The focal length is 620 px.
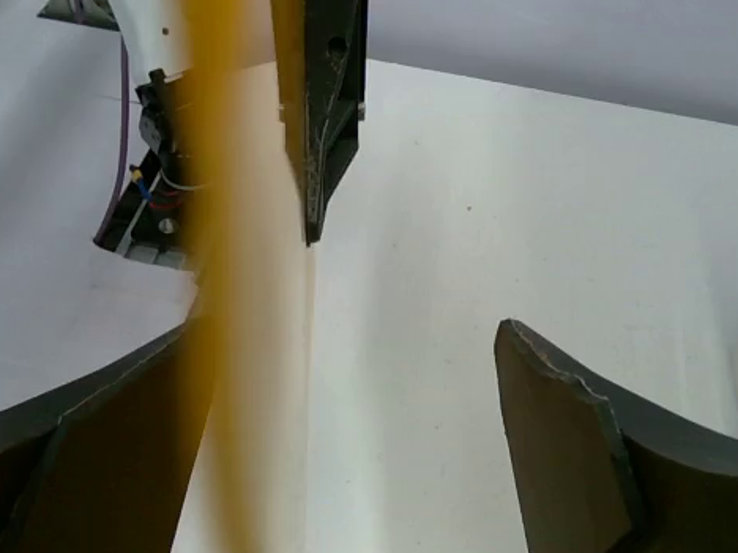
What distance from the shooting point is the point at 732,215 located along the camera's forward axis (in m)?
0.72

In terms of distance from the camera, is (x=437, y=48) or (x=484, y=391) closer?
(x=484, y=391)

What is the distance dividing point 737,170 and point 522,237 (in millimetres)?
331

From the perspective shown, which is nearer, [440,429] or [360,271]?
[440,429]

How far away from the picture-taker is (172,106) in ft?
1.82

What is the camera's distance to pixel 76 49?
32.32 inches

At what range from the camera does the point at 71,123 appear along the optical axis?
733 millimetres

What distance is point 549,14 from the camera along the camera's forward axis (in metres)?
0.79

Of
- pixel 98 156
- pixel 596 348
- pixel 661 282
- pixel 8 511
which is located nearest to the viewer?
pixel 8 511

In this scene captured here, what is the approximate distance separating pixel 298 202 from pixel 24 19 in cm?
81.2

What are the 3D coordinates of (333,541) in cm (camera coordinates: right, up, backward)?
(-2.7, -20.2, -47.4)

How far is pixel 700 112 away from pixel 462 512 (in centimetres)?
68.6

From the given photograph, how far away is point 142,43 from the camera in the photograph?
539 mm

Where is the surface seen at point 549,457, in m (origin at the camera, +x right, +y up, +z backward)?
(0.031, -0.031, -0.106)

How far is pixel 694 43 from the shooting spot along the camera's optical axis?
78.3 cm

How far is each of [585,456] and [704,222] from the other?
726mm

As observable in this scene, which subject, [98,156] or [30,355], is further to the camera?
[98,156]

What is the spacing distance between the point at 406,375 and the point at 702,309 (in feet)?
1.07

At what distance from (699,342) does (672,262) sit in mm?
102

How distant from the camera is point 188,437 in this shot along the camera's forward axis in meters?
0.13

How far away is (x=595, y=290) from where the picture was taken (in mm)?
638

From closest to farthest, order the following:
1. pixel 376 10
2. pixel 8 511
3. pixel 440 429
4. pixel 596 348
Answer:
pixel 8 511
pixel 440 429
pixel 596 348
pixel 376 10

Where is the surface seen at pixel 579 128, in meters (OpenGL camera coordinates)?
(0.277, 0.195, -0.798)
